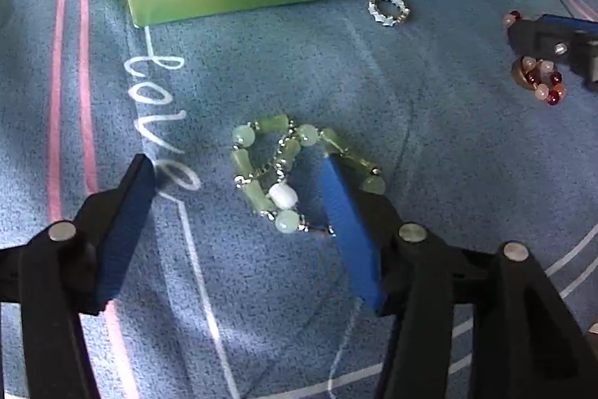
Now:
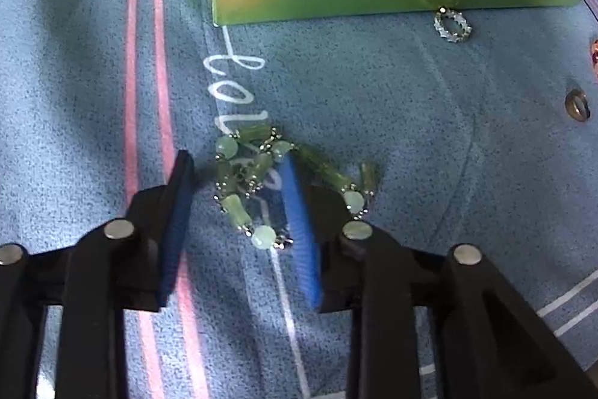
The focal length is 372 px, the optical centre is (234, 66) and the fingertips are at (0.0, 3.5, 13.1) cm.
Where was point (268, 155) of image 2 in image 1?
[185, 156]
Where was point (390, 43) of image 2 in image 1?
[319, 32]
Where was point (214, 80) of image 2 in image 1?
[133, 82]
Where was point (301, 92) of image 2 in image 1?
[221, 89]
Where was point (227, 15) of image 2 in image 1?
[148, 15]
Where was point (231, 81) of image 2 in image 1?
[150, 83]
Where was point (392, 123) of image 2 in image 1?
[318, 116]
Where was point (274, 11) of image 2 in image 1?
[194, 8]
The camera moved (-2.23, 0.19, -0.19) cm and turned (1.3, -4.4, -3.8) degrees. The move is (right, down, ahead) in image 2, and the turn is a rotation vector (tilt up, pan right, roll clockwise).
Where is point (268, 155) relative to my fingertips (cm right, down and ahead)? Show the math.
In image 1: (185, 156)
Lens distortion: small
Without the rotation = (185, 156) rotated by (-1.3, 4.4, 3.8) degrees = (208, 162)
Parallax in x = 208 − 268 = -60 px
Pixels from centre = 208 − 234 = -26 px
Depth = (focal length × move right − pixels from centre × move ahead) / parallax = (372 × (-2.23) − (-26) × (-0.19)) / (-60) = (-829.56 − 4.94) / (-60) = -834.5 / (-60) = 13.9 cm
Right of the camera = (x − centre x) × depth / focal length = (268 − 234) × 13.9 / 372 = 1.3 cm
Down from the camera = (y − centre y) × depth / focal length = (155 − 66) × 13.9 / 372 = 3.3 cm
From the fingertips = (right, down, depth) − fingertips = (1.3, 3.3, 13.9) − (0.0, 3.5, 13.1) = (1.3, -0.2, 0.8) cm
Between the fingers? maybe
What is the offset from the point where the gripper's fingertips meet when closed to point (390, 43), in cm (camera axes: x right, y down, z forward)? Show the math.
In image 1: (319, 32)
Lens distortion: too large to triangulate
Estimated depth ≈ 16.9 cm
Right of the camera ≈ 7.6 cm
Down from the camera ≈ -1.1 cm
From the fingertips = (right, down, depth) − fingertips = (7.6, -1.1, 16.9) − (0.0, 3.5, 13.1) = (7.6, -4.6, 3.8) cm
Between the fingers? no
